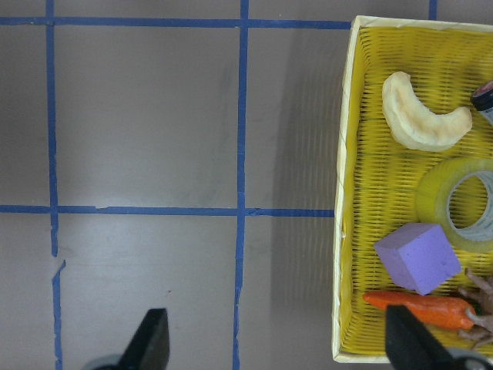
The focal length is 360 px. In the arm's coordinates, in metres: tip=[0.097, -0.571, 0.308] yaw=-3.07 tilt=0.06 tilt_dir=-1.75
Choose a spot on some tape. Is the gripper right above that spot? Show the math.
Tape: pixel (437, 186)
Spot straight below the gripper: (256, 221)
Error right in the picture ≈ 0.208 m
Error up in the picture ≈ 0.041 m
Picture right, in the arm's axes = (cos(yaw), sin(yaw)) = (cos(-3.07), sin(-3.07)) = (-0.997, -0.072)
Picture up, in the arm's axes = (-sin(yaw), cos(yaw)) = (0.072, -0.997)
Move = error right × picture right + error up × picture up = 0.208 × (-0.997, -0.072) + 0.041 × (0.072, -0.997) = (-0.204, -0.056) m
Target = tip + move = (0.097, -0.571) + (-0.204, -0.056) = (-0.107, -0.627) m
Distance to move = √((-0.204)² + (-0.056)²) = 0.212 m
Lined up (within 0.02 m)? 0.212 ≥ 0.02, so no
